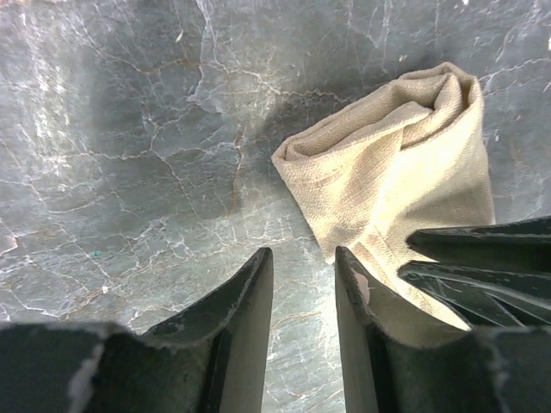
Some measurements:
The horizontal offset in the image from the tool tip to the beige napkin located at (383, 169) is 1.3 in right.
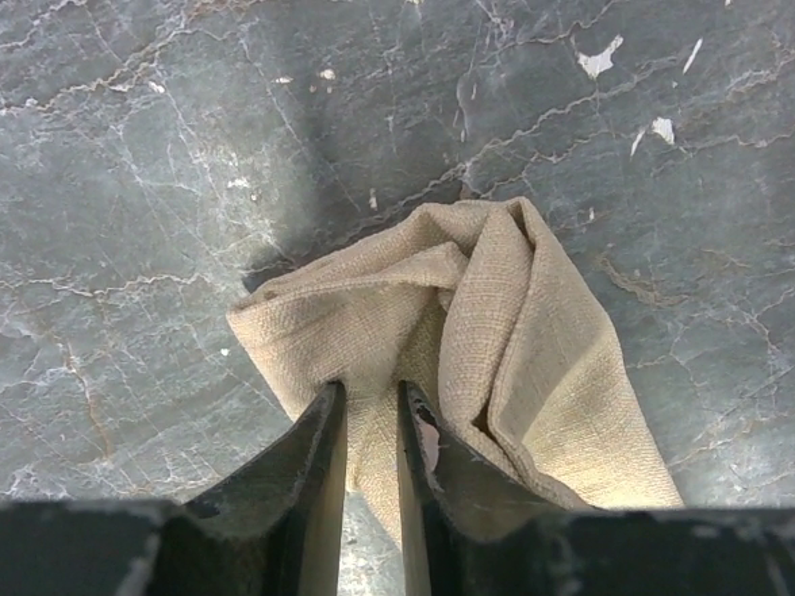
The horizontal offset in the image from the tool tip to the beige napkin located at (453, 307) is 0.7 in right.
